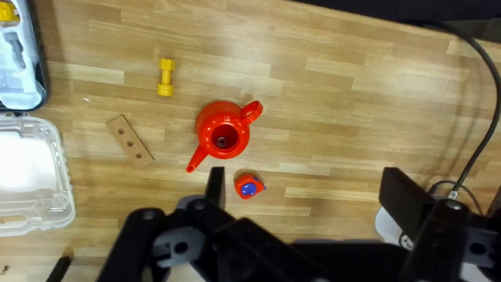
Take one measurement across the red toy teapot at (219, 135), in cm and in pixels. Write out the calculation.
Actual size ≈ 10.2 cm
Edge pixels: (196, 131), (248, 142)
Size in pixels = √((248 - 196)² + (142 - 131)²) = 53 px
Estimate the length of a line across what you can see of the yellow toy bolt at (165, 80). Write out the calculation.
Actual size ≈ 6.8 cm
Edge pixels: (164, 95), (167, 58)
Size in pixels = √((167 - 164)² + (95 - 58)²) = 37 px
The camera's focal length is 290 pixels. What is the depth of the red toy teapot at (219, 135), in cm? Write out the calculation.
Depth = focal length · actual size / size in pixels = 290 · 10.2 / 53 = 55.8 cm
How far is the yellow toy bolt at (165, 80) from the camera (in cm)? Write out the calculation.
Depth = focal length · actual size / size in pixels = 290 · 6.8 / 37 = 53.3 cm
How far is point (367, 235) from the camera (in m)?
0.805
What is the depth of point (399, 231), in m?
0.748
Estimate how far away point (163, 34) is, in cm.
52.7
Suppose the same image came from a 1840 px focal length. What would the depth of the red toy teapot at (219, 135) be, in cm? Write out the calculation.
Depth = focal length · actual size / size in pixels = 1840 · 10.2 / 53 = 354.1 cm
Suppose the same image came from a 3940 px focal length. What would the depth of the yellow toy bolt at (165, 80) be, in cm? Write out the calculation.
Depth = focal length · actual size / size in pixels = 3940 · 6.8 / 37 = 724.1 cm
